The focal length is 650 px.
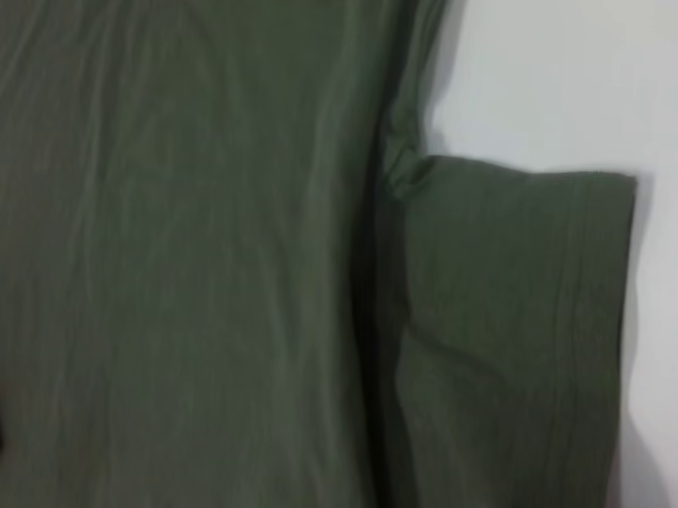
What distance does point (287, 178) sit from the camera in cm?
30.2

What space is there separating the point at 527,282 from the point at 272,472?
129 millimetres

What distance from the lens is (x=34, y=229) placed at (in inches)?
16.73

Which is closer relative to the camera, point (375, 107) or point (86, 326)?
point (375, 107)

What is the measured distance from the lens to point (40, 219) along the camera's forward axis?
425 millimetres

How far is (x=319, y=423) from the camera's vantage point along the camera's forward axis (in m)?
0.26

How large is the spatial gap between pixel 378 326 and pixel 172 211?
14.8 centimetres

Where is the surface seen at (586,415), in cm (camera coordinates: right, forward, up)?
(7.7, 20.4, -5.1)

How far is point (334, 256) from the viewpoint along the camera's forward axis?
0.27 metres

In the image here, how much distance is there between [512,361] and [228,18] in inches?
9.73

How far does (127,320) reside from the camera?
0.35 m

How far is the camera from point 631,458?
0.19 metres

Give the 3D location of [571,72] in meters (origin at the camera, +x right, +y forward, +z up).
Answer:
(0.083, 0.234, 0.065)

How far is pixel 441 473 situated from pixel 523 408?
0.121 feet

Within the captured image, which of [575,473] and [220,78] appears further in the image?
[220,78]

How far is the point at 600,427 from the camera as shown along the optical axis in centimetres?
20.1

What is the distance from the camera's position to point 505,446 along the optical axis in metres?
0.21

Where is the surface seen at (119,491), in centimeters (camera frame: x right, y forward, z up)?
(-10.6, 31.7, -11.5)

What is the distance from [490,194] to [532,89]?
42 mm

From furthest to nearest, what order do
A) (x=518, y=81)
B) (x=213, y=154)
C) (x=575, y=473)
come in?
(x=213, y=154)
(x=518, y=81)
(x=575, y=473)

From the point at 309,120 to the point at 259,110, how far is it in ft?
0.12

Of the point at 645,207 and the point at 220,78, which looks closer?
the point at 645,207

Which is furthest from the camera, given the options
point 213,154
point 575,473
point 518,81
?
point 213,154
